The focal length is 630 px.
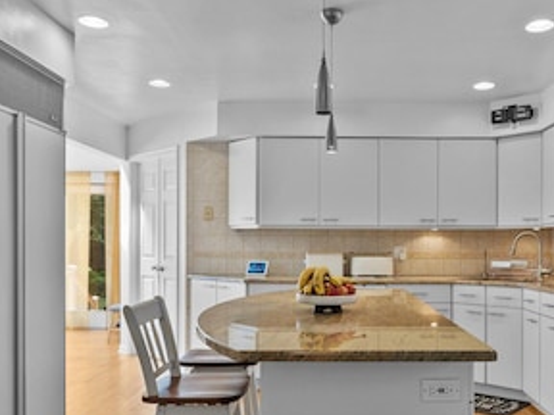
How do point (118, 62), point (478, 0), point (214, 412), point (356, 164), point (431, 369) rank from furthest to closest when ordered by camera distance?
1. point (356, 164)
2. point (118, 62)
3. point (478, 0)
4. point (214, 412)
5. point (431, 369)

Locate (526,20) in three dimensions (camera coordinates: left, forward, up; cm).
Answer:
(-142, 357, 106)

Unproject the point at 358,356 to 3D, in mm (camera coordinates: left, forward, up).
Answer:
(-225, 1670, -406)

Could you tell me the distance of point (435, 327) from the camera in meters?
2.19

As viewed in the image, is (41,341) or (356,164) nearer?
(41,341)

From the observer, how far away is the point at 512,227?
17.4 ft

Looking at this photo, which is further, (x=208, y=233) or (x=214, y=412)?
(x=208, y=233)

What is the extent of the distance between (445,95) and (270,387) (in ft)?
13.1

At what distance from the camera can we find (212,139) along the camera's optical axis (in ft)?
19.9

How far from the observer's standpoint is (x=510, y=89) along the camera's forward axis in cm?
501

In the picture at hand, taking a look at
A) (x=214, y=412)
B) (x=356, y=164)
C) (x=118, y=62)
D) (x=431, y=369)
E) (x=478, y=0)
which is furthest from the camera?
(x=356, y=164)

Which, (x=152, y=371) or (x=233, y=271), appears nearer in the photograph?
(x=152, y=371)

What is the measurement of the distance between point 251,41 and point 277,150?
166cm

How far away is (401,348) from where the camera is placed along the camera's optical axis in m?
1.70

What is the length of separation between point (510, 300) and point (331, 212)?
1733 mm

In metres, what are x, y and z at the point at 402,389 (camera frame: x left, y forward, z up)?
(-0.38, 1.81, -0.54)

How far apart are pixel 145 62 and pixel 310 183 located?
174 cm

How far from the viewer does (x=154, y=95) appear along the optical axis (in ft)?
18.6

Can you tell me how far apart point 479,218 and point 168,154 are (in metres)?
3.17

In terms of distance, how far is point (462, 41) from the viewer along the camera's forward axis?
3.97m

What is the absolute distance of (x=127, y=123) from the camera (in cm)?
705

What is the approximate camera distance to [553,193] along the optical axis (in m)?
4.81

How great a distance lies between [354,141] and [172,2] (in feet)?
8.02
